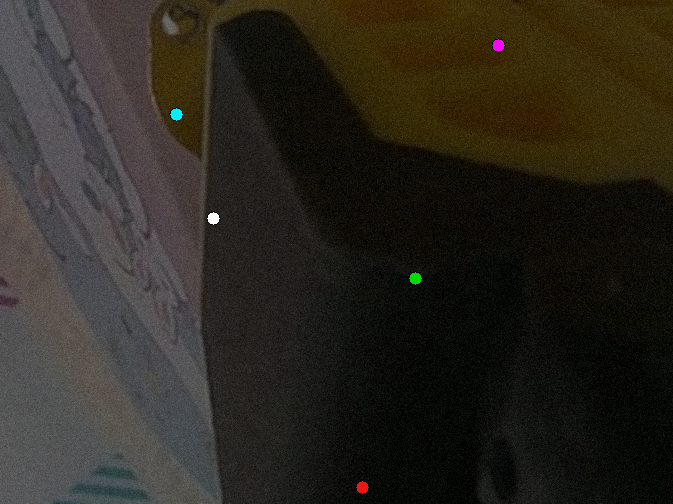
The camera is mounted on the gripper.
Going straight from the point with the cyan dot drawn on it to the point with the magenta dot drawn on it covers 5.9 centimetres.
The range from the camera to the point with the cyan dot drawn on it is 12.5 centimetres.
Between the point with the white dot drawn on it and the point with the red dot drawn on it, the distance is 2.9 centimetres.
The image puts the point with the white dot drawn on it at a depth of 8.6 centimetres.
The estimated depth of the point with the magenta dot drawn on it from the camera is 7.5 centimetres.
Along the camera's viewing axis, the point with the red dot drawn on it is 6.6 centimetres out.
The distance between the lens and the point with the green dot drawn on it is 5.3 centimetres.
